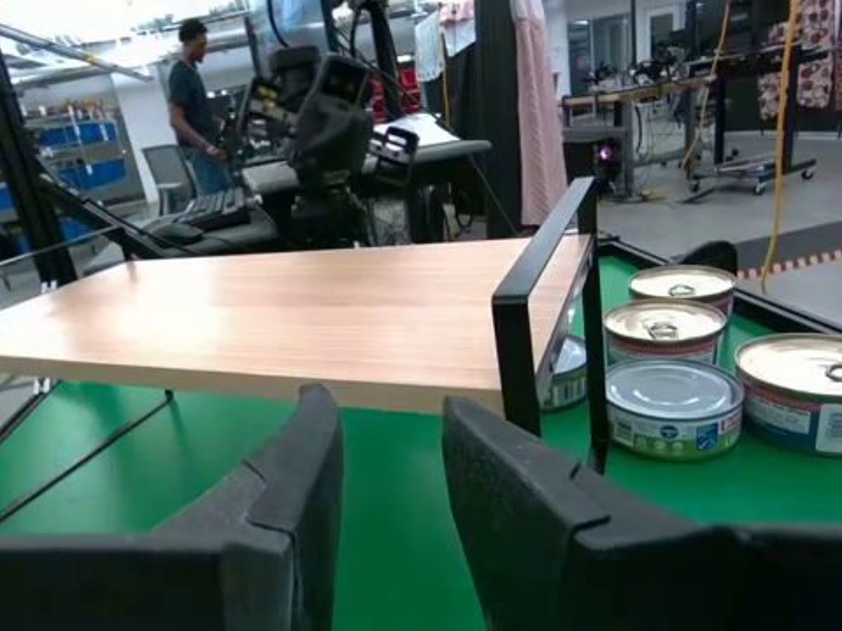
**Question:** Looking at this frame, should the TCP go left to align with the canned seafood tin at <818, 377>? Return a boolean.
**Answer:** false

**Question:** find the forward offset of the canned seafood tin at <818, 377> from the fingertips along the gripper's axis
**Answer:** 21.0cm

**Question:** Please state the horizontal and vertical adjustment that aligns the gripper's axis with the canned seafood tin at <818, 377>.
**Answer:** 27.6cm to the right, 9.7cm down

